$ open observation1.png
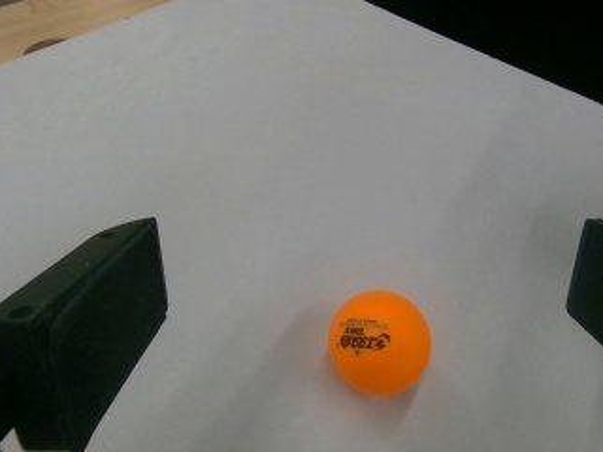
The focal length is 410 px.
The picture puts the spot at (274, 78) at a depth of 11.8 inches.
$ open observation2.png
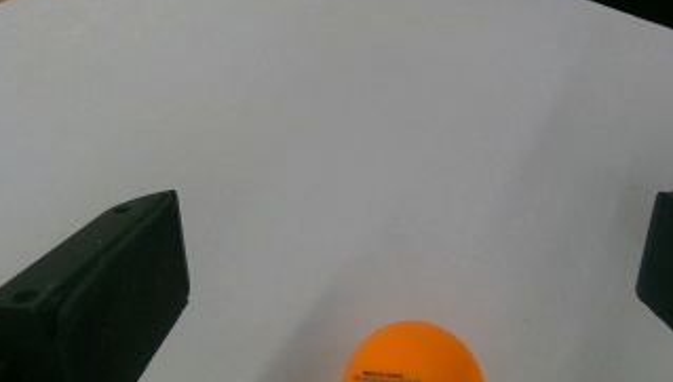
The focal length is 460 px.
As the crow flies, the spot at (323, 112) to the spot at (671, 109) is 8.0 inches.
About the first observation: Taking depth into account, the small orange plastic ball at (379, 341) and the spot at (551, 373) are 4.0 inches apart.
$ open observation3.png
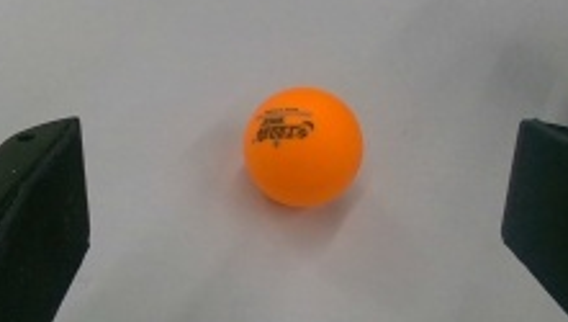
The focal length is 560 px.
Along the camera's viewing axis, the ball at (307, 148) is 6.8 inches out.
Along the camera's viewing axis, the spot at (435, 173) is 9.0 inches out.
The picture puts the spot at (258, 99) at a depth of 9.0 inches.
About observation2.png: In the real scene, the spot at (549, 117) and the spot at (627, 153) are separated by 1.7 inches, point to point.
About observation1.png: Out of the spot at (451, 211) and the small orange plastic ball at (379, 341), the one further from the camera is the spot at (451, 211).
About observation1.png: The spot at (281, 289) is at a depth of 7.6 inches.
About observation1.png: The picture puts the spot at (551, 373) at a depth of 7.2 inches.
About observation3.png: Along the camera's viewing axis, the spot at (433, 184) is 8.8 inches out.
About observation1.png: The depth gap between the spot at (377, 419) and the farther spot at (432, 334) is 1.1 inches.
